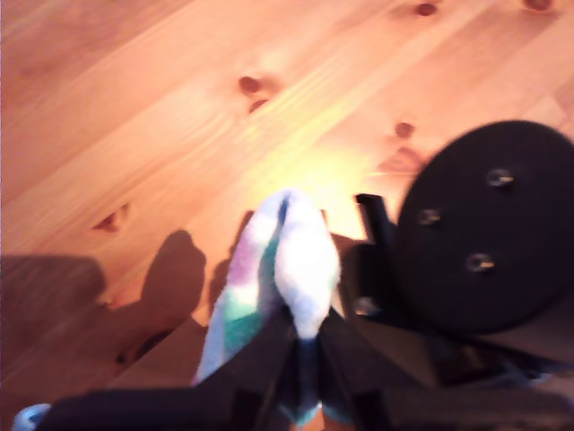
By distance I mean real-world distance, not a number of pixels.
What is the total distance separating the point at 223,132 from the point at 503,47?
0.830ft

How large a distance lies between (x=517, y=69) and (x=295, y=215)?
0.327m

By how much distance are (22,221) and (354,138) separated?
0.248 m

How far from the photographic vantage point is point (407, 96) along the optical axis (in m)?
0.336

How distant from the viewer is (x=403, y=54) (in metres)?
0.337

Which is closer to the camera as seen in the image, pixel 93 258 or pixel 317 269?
pixel 317 269

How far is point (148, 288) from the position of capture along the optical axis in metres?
0.293

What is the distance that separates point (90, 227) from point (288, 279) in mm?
231

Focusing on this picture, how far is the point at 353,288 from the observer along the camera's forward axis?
0.144 meters

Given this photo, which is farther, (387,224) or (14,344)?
(14,344)

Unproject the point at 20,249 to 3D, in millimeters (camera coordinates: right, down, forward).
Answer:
(-189, 18, 280)

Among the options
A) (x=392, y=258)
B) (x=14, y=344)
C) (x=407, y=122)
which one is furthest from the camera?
(x=407, y=122)

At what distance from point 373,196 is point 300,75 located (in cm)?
13.3

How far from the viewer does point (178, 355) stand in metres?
0.293

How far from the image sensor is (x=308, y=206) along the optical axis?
0.431 ft

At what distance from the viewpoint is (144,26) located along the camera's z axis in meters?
0.302

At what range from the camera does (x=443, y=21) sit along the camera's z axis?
0.345 meters

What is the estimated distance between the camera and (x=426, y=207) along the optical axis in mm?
131

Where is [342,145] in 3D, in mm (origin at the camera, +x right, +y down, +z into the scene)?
(36, -62, 324)

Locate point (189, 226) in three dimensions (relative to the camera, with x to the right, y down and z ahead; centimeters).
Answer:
(-7.9, 0.3, 30.0)

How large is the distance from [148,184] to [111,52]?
0.100 metres

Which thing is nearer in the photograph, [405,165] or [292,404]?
[292,404]

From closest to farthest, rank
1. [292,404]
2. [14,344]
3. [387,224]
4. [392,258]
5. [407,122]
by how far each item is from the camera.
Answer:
[292,404], [392,258], [387,224], [14,344], [407,122]
